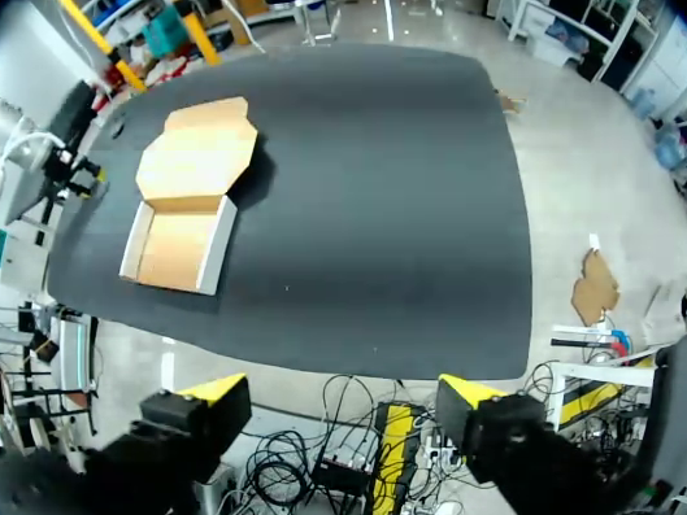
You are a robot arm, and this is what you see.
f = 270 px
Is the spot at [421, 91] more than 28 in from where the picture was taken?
no
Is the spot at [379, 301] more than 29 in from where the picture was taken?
no
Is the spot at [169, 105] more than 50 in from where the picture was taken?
no
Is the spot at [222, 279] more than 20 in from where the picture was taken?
no
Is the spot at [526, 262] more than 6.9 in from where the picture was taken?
yes
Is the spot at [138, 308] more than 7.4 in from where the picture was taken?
yes
